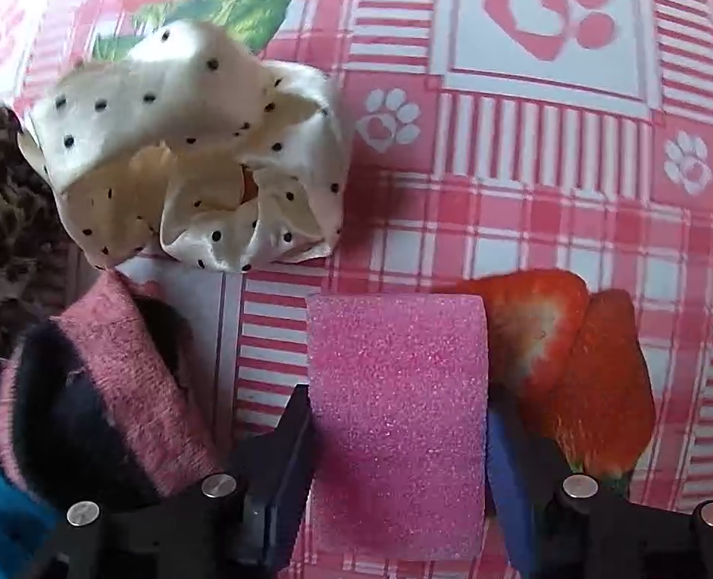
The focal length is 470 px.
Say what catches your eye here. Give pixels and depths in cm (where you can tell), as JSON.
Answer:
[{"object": "pink foam block", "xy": [396, 427], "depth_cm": 10.2}, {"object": "white scrunchie", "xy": [192, 154]}]

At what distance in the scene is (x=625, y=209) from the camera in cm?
10.5

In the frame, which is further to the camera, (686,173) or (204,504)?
(686,173)

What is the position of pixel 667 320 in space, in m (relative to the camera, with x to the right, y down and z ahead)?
(0.082, 0.009, 0.104)

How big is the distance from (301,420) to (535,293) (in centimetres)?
6.4

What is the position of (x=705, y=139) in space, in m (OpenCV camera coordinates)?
(0.097, -0.042, 0.099)

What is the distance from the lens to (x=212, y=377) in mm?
124

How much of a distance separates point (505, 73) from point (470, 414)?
8.6cm

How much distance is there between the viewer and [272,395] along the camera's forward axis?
0.121 m

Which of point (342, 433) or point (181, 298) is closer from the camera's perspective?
point (342, 433)

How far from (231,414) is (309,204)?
0.210 ft

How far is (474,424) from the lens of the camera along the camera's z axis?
0.326ft

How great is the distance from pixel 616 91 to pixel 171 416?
5.45 inches

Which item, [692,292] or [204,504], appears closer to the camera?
[204,504]

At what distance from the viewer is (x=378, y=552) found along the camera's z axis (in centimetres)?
10.4

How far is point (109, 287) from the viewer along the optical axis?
106 mm

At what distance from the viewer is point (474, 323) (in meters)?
0.100

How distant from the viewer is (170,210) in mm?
94
